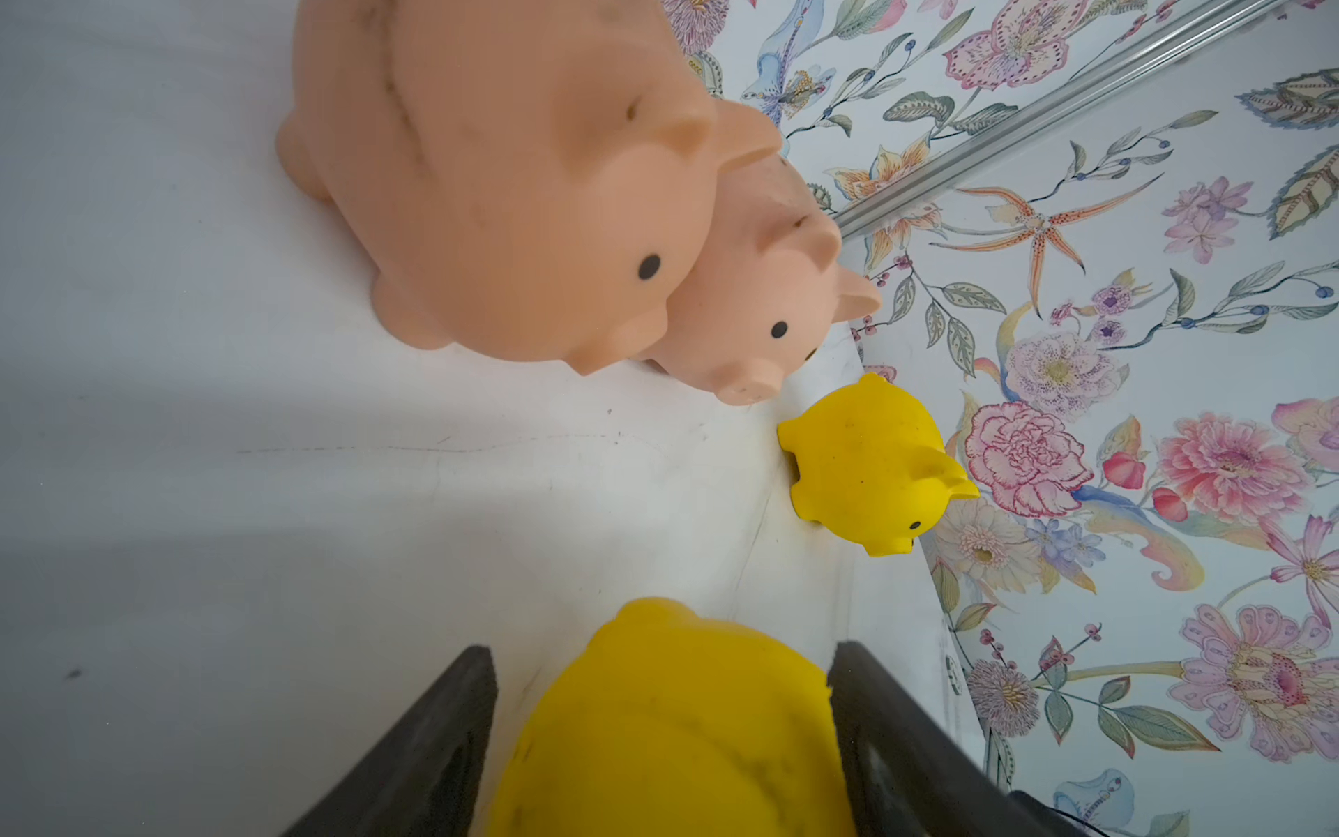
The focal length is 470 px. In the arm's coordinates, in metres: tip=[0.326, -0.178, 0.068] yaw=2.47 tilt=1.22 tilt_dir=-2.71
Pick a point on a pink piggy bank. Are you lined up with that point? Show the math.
Pink piggy bank: pixel (764, 291)
Going straight down, the gripper lands at: (481, 681)
Offset right in the image ≈ 0.051 m
Offset up in the image ≈ 0.127 m
Image right, in the arm's axes = (cos(yaw), sin(yaw)) = (cos(2.47), sin(2.47)) = (-0.783, 0.622)
Image up, in the arm's axes = (-sin(yaw), cos(yaw)) = (-0.622, -0.783)
Move = offset right × image right + offset up × image up = 0.051 × (-0.783, 0.622) + 0.127 × (-0.622, -0.783) = (-0.119, -0.068) m
Target = tip + move = (0.326, -0.178) + (-0.119, -0.068) = (0.207, -0.246) m
Distance to move = √((-0.119)² + (-0.068)²) = 0.137 m
Lined up (within 0.02 m)? 0.137 ≥ 0.02, so no
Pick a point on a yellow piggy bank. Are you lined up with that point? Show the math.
Yellow piggy bank: pixel (881, 480)
Going straight down, the gripper lands at: (481, 681)
Offset right in the image ≈ 0.226 m
Offset up in the image ≈ 0.109 m
Image right, in the arm's axes = (cos(yaw), sin(yaw)) = (cos(2.47), sin(2.47)) = (-0.783, 0.622)
Image up, in the arm's axes = (-sin(yaw), cos(yaw)) = (-0.622, -0.783)
Move = offset right × image right + offset up × image up = 0.226 × (-0.783, 0.622) + 0.109 × (-0.622, -0.783) = (-0.245, 0.055) m
Target = tip + move = (0.326, -0.178) + (-0.245, 0.055) = (0.081, -0.123) m
Distance to move = √((-0.245)² + 0.055²) = 0.251 m
Lined up (within 0.02 m)? 0.251 ≥ 0.02, so no
